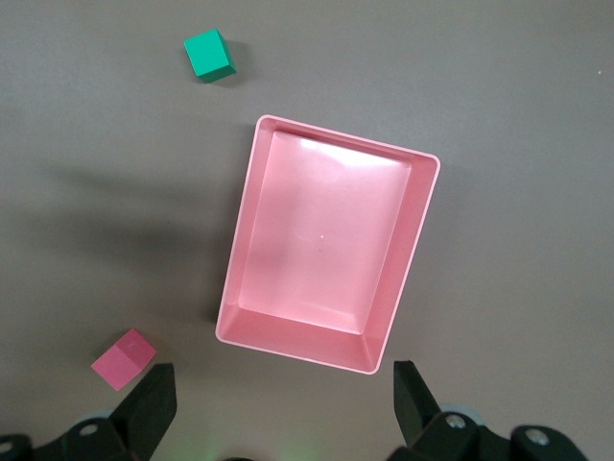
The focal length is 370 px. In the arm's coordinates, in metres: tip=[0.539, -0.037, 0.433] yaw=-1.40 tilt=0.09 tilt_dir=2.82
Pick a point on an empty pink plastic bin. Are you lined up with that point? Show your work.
Empty pink plastic bin: pixel (326, 254)
Where the gripper would land: (311, 216)
Offset right in the image ≈ 0.025 m
Offset up in the image ≈ -0.062 m
Image right, in the arm's axes = (cos(yaw), sin(yaw)) = (cos(-1.40), sin(-1.40)) = (0.170, -0.985)
Image up, in the arm's axes = (-sin(yaw), cos(yaw)) = (0.985, 0.170)
Move = offset right * image right + offset up * image up = 0.025 * (0.170, -0.985) + (-0.062) * (0.985, 0.170) = (-0.057, -0.035) m
Goal = tip + move = (0.539, -0.037) + (-0.057, -0.035) = (0.482, -0.072) m
Length of the move = sqrt((-0.057)^2 + (-0.035)^2) = 0.067 m
Lined up (within 0.02 m)? 0.067 >= 0.02, so no
